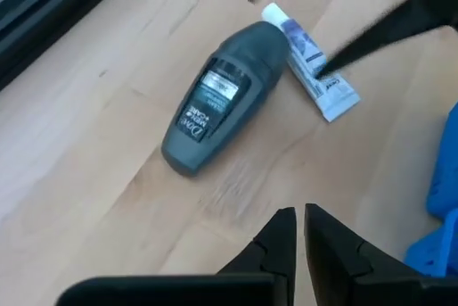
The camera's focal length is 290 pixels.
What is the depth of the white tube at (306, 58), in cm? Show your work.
Real size ≈ 2.5 cm
Endpoints: (292, 69), (319, 49)
Size in the image = √((319 − 292)² + (69 − 49)²) = 34 px
Depth = focal length × real size / size in the image = 290 × 2.5 / 34 = 21.3 cm
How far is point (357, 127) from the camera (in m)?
0.217
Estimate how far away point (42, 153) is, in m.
0.185
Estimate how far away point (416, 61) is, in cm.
24.6
